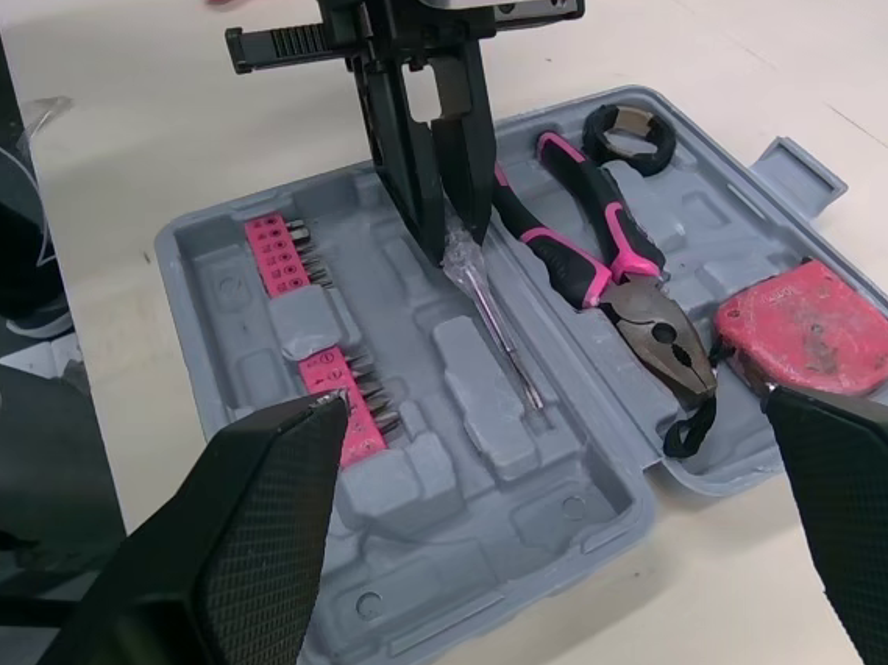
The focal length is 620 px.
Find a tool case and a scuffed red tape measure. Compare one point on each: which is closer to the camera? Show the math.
Tool case: pixel (492, 503), depth: about 19.8 cm
Scuffed red tape measure: pixel (798, 328), depth: about 23.0 cm
Compare the depths: 19.8 < 23.0
Answer: tool case
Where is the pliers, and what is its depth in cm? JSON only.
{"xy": [653, 323], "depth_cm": 23.6}
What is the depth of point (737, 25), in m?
0.400
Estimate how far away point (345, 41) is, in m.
0.203
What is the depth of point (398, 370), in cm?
22.7
